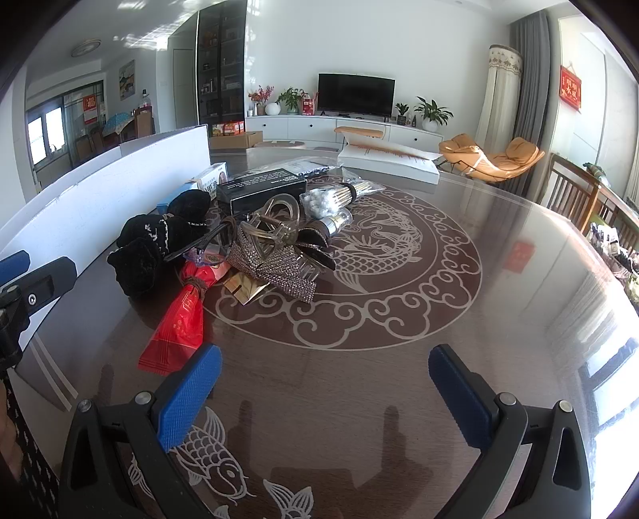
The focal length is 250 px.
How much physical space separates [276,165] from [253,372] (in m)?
0.362

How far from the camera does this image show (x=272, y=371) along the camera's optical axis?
0.461 feet

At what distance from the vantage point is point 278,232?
16.6 centimetres

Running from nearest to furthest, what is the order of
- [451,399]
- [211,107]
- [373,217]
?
[451,399] → [373,217] → [211,107]

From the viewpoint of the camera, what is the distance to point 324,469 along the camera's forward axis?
0.318 ft

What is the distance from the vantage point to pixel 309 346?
156 mm

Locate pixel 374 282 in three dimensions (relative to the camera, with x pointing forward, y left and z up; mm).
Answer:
(205, -43, -7)

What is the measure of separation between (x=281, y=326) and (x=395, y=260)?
127mm

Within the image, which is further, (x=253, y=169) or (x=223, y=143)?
(x=223, y=143)

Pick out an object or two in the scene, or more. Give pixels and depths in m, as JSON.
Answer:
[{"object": "glossy dark brown patterned worktop", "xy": [519, 280], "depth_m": 0.218}]

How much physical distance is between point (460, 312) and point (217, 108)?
12.064 ft

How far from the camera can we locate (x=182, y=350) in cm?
12.3

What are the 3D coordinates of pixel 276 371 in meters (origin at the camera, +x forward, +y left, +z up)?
(0.141, 0.028, -0.060)

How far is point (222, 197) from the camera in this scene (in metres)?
0.263

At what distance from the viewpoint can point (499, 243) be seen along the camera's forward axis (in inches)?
10.82

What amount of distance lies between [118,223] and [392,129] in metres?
2.722

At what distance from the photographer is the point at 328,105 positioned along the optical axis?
2389 millimetres

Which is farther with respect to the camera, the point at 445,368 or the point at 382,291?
the point at 382,291
